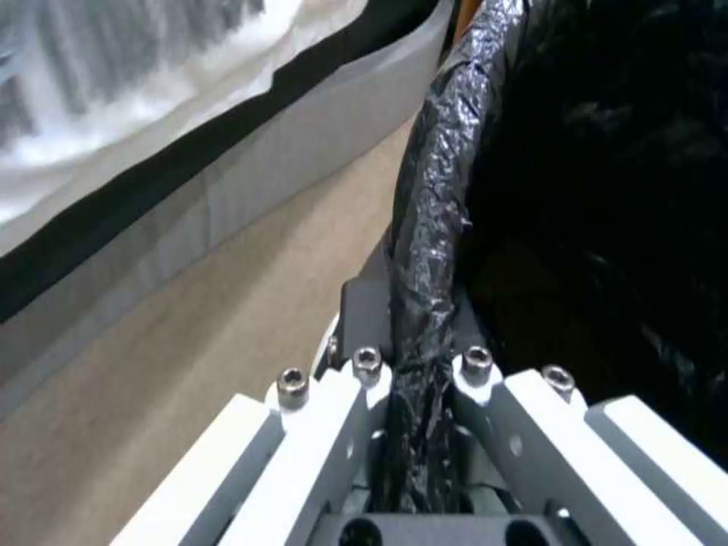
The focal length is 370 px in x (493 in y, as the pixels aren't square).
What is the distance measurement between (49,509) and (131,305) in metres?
0.229

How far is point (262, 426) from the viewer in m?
0.079

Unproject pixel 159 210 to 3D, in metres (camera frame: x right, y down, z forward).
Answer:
(-0.306, -0.069, 0.552)

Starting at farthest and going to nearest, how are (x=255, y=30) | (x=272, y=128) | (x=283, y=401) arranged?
(x=272, y=128) → (x=255, y=30) → (x=283, y=401)

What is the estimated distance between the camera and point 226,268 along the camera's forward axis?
68.5cm

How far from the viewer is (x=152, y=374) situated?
551 mm

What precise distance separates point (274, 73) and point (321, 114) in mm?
186

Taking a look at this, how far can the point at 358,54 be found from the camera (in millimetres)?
819

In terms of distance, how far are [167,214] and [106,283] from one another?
4.41 inches

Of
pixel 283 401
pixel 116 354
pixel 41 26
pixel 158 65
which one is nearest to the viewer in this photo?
pixel 283 401

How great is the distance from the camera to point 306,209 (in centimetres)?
81.5

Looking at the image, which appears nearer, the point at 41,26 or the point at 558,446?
the point at 558,446

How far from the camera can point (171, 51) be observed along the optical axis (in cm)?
33.9

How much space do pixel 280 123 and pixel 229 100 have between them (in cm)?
23.9

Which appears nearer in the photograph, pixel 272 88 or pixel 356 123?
pixel 272 88

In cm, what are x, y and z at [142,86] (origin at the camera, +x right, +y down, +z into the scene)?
(-19.6, -12.3, 32.7)

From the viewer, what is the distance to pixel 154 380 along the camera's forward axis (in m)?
0.546

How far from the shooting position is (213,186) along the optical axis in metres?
0.625

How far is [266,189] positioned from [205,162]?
0.215 metres

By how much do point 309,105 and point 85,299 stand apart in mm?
449

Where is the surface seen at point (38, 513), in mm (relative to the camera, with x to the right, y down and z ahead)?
(-384, 214, 434)

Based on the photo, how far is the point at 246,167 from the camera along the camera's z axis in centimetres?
66.9

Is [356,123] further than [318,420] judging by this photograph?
Yes
